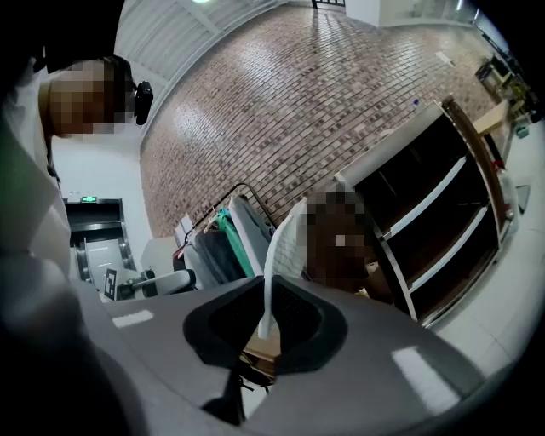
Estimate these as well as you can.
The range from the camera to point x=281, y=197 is 1112 mm.
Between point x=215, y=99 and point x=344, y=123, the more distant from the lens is point x=215, y=99.
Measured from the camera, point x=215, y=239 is 845 mm away.
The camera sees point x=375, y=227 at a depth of 424 mm.
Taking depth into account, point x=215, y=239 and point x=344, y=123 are 1400 mm apart.
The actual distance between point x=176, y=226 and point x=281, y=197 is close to 1716 mm.
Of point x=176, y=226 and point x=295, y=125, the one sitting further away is point x=176, y=226.
